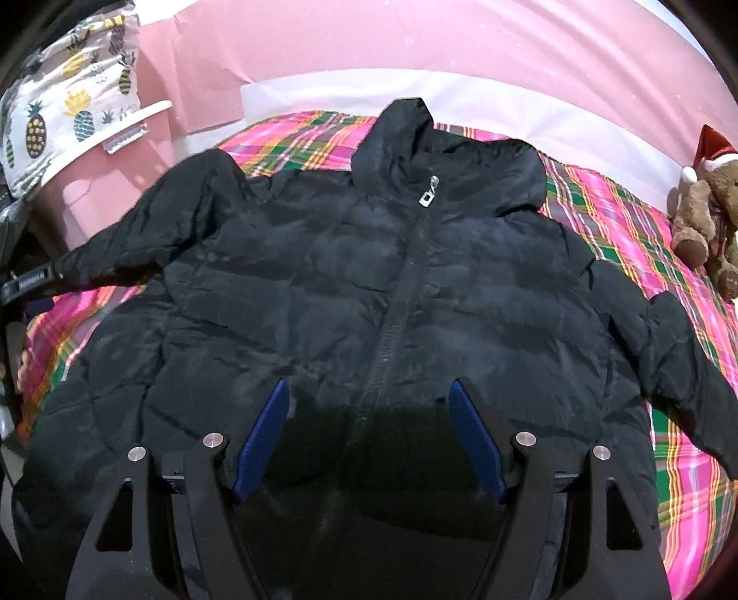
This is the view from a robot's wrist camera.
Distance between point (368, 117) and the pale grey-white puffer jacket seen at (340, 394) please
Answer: I don't see the pale grey-white puffer jacket anywhere in the frame.
How much distance separates the camera from point (284, 469)?
Answer: Point (284, 469) is at a depth of 12.1 centimeters.
